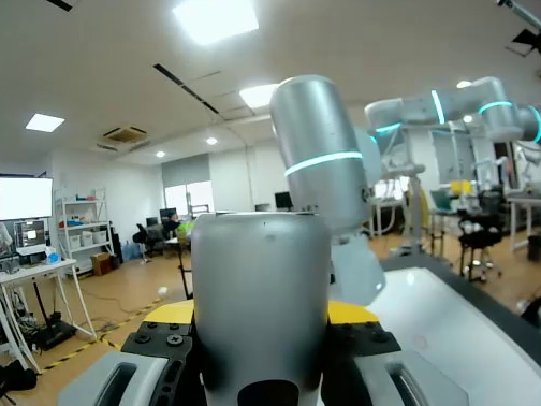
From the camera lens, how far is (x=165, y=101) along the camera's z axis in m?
2.76

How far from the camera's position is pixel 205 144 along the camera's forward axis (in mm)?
4835

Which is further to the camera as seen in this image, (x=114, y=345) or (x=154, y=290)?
(x=154, y=290)

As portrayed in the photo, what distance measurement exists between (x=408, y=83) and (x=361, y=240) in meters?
3.82

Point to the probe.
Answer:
(260, 303)

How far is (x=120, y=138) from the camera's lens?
139.39 inches

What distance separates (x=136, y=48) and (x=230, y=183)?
12.827 ft

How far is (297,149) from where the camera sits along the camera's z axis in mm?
247

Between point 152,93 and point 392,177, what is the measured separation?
2951 millimetres

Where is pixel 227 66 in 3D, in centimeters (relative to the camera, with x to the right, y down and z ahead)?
(-49.5, -159.2, 226.6)

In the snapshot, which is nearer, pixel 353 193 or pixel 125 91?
pixel 353 193

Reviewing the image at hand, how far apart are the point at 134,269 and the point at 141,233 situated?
854 millimetres

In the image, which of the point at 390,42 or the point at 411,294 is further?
the point at 390,42

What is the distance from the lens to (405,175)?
5.821 feet

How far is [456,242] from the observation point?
2.66 m

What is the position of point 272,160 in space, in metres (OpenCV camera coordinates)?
(0.039, -0.958, 5.089)

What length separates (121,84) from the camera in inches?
78.33

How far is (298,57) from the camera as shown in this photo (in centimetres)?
226.8
